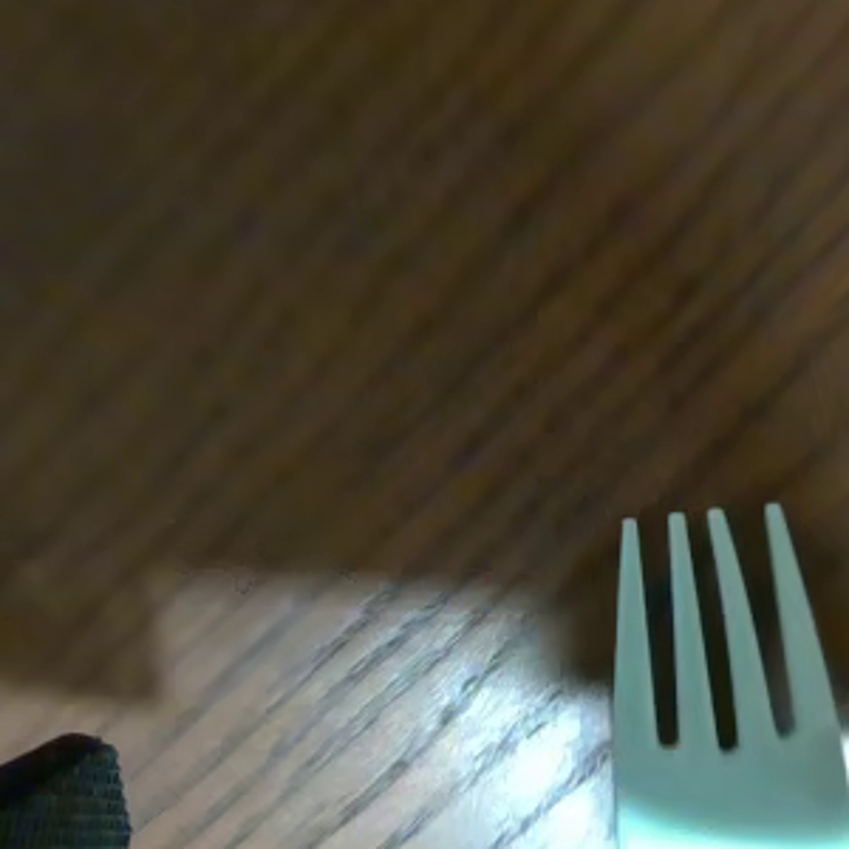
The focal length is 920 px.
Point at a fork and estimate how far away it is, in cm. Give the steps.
Position in the image: (737, 813)
Endpoints: (615, 764), (841, 744)
Apparent size = sqrt((841 - 615)**2 + (764 - 744)**2) = 227 px
Actual size ~ 2.3 cm
Distance from the camera = focal length * actual size / apparent size = 920 * 2.3 / 227 = 9.3 cm
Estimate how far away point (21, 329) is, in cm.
9.7
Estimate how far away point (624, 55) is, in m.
0.088
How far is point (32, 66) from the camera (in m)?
0.090
